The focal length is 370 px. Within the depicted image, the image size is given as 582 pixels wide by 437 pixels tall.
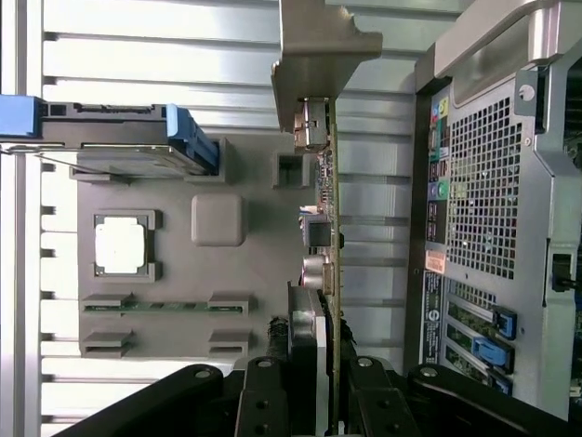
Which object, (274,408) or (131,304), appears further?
(131,304)

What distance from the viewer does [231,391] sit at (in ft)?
0.326

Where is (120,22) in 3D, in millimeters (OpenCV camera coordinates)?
(-159, -182, 340)

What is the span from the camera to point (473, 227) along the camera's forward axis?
256 millimetres

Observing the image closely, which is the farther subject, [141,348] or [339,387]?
[141,348]

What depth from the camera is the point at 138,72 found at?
1.119ft

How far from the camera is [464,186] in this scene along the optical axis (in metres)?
0.271

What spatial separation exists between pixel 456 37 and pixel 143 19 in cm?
27.3

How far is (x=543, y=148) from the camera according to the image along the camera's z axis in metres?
0.197

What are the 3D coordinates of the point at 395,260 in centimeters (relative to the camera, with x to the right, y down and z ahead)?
(10.0, 4.1, 34.9)

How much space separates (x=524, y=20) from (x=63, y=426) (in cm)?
48.6

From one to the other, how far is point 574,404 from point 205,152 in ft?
1.321

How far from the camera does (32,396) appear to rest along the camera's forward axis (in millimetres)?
341

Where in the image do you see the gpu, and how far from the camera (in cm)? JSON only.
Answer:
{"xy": [323, 229], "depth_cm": 13.4}

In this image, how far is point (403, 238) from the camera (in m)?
0.349

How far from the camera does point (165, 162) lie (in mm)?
232

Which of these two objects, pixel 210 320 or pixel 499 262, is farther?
pixel 210 320

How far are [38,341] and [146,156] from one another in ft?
0.826
